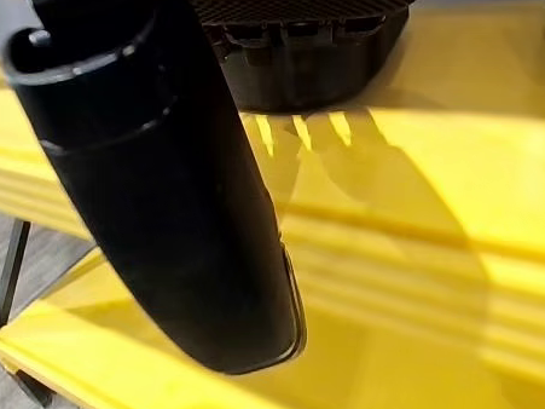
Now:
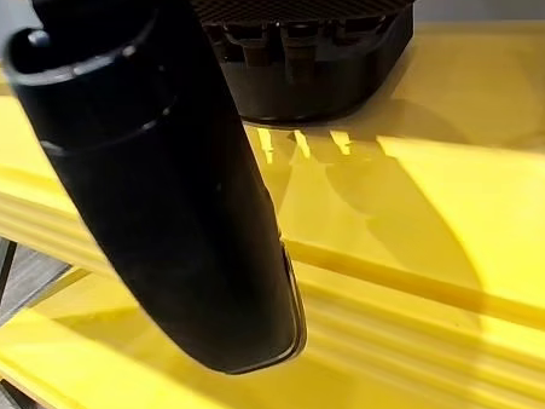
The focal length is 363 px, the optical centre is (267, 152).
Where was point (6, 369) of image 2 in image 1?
[23, 359]
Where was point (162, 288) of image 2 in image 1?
on the gripper
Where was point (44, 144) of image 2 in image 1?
on the gripper
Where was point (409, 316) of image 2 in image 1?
[411, 264]
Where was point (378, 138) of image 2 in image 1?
[379, 116]
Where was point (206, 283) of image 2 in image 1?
on the gripper
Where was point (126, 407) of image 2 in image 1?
[142, 389]
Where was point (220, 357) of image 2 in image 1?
on the gripper
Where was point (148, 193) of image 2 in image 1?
on the gripper
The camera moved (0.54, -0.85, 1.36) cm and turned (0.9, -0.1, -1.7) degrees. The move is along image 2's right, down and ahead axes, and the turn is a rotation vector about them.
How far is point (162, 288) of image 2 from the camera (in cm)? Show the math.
Match in image 1: it moves with the camera, so can't triangulate
Depth by eye: about 7.4 cm
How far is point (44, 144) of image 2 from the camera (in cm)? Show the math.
Match in image 1: it moves with the camera, so can't triangulate
Depth by eye: about 6.3 cm
